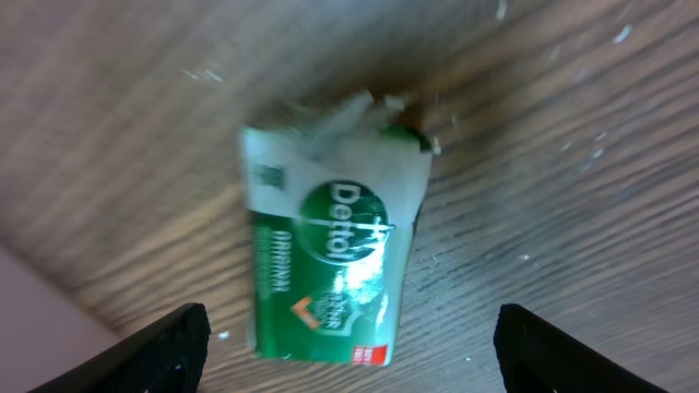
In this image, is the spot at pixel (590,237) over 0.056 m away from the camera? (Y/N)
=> Y.
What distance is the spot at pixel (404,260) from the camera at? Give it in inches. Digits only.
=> 4
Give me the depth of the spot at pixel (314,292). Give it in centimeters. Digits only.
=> 12
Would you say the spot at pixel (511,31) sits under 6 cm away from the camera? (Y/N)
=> N.
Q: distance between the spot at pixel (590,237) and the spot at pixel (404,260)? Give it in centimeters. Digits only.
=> 8
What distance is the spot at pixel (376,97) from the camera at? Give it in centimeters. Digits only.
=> 12
